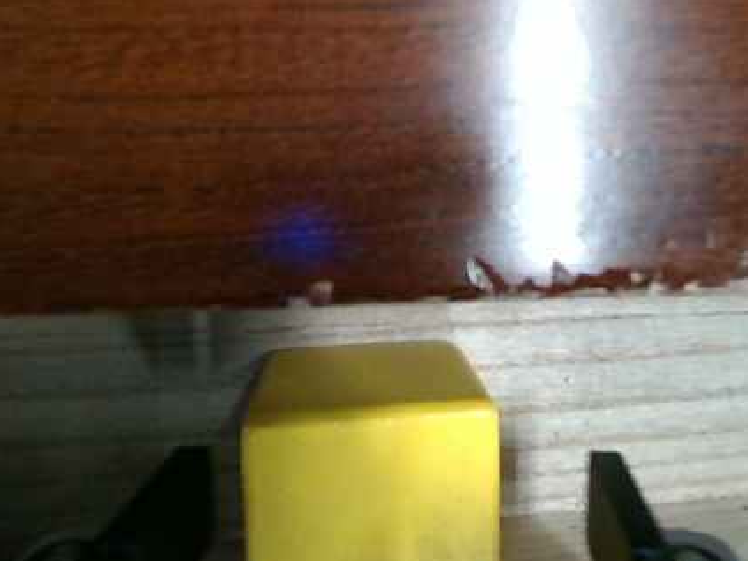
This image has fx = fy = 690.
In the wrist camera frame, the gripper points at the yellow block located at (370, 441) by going up.
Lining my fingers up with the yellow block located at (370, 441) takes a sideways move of 0.2 inches to the left.
